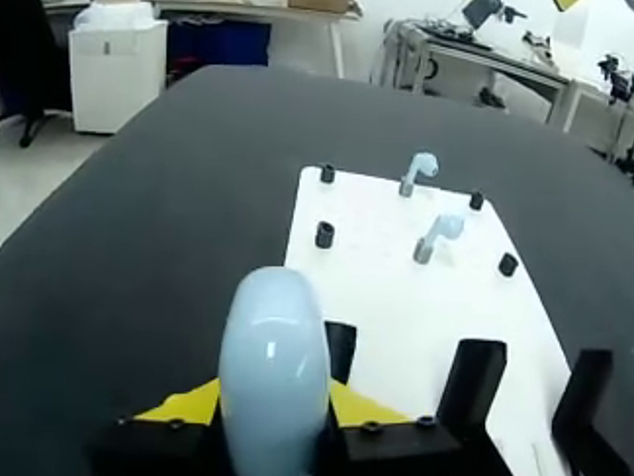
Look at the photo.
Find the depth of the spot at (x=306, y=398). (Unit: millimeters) Approx. 80 millimeters.
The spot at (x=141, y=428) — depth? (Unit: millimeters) Approx. 76 millimeters.
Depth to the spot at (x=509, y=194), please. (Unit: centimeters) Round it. Approx. 37 centimeters.
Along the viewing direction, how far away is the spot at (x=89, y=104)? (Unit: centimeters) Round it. Approx. 191 centimeters.
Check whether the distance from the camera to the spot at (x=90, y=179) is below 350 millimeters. Yes.
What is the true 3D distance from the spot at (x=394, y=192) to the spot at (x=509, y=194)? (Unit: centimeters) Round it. Approx. 14 centimeters.
